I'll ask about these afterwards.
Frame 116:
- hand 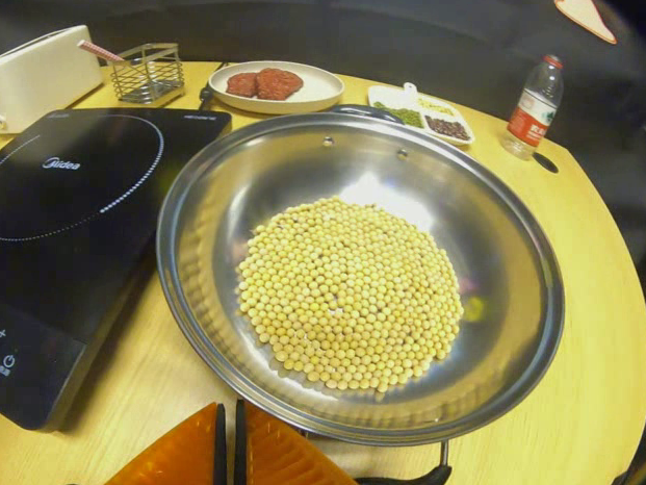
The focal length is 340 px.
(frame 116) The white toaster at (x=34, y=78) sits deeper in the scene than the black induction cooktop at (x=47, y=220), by 10.9 centimeters.
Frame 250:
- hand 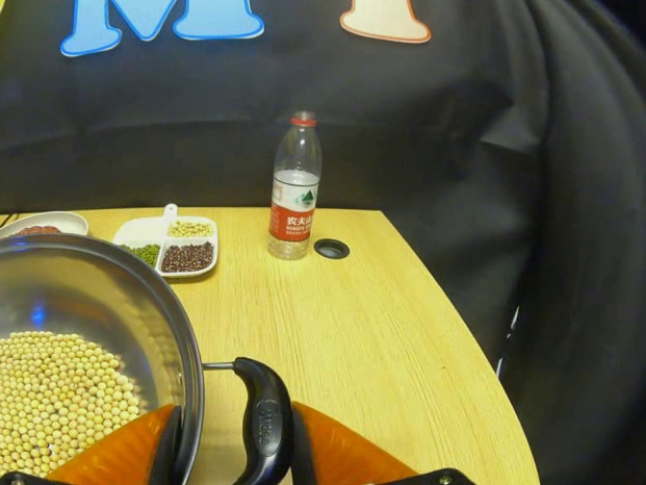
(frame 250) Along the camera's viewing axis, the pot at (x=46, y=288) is 18.3 centimeters out.
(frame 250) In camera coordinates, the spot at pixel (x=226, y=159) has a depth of 55.8 centimeters.
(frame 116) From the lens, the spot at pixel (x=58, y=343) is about 13.2 centimeters away.
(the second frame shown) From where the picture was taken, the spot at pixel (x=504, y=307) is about 68.4 centimeters away.
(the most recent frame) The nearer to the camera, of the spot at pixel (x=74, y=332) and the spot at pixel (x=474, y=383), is the spot at pixel (x=74, y=332).
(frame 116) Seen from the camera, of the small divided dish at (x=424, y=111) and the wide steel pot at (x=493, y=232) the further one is the small divided dish.
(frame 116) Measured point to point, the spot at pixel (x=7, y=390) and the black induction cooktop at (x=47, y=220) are 15.0 centimeters apart.
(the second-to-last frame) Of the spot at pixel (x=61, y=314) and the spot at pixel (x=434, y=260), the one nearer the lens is the spot at pixel (x=61, y=314).
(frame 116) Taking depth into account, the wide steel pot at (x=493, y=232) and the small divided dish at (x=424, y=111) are 32.6 centimeters apart.
